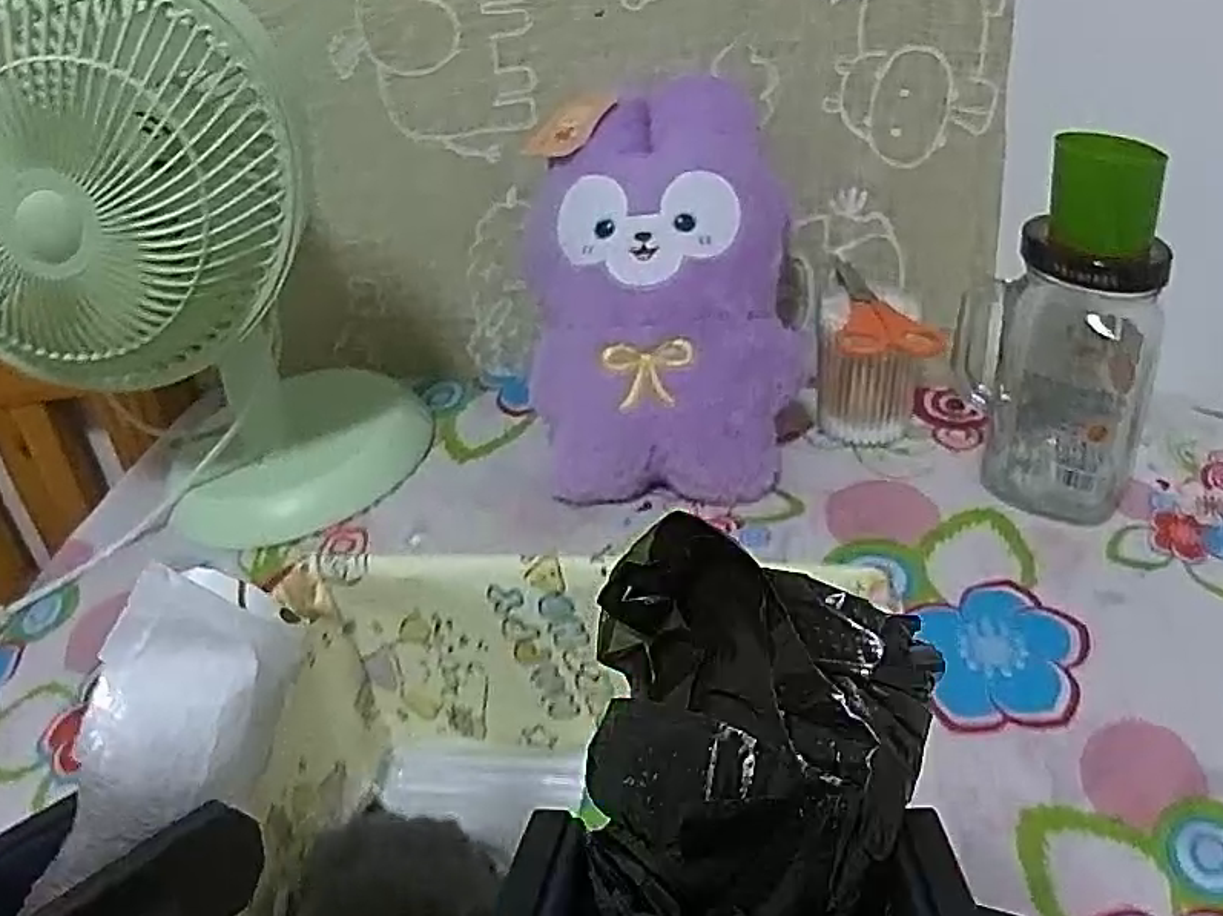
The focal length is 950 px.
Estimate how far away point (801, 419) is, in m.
0.533
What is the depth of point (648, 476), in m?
0.474
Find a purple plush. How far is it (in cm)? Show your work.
Position in the image: (666, 361)
Endpoints: (536, 299), (775, 287)
Span in pixels = sqrt((775 - 536)^2 + (299 - 287)^2) = 239 px
True span: about 12.1 cm
Depth = focal length * true span / span in pixels = 950 * 12.1 / 239 = 48.1 cm
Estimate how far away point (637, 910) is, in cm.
10.2
